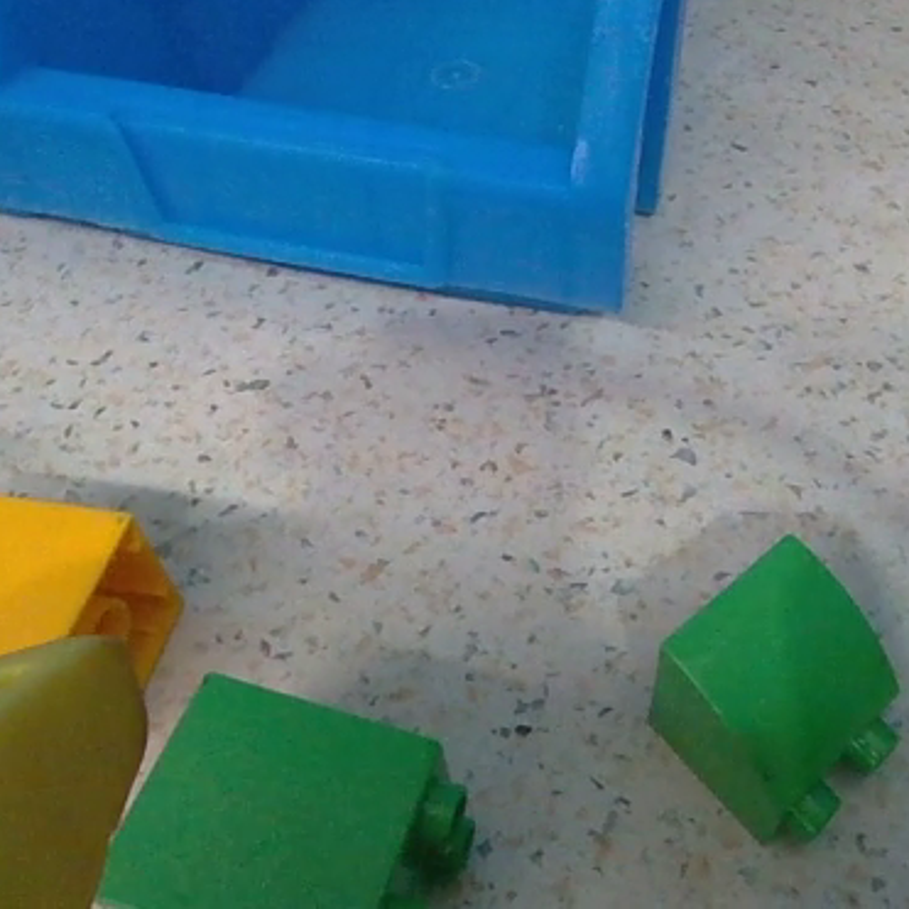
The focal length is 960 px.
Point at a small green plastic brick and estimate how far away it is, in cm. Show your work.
Position in the image: (777, 682)
Edge pixels: (699, 775), (867, 624)
Span in pixels = √((867 − 699)² + (775 − 624)²) = 226 px
Real span ≈ 3.8 cm
Depth = focal length × real span / span in pixels = 960 × 3.8 / 226 = 16.1 cm
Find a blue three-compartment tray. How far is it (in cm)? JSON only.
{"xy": [314, 1], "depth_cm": 33.5}
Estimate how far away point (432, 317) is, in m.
0.240
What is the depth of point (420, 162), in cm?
19.4
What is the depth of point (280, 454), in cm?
21.0
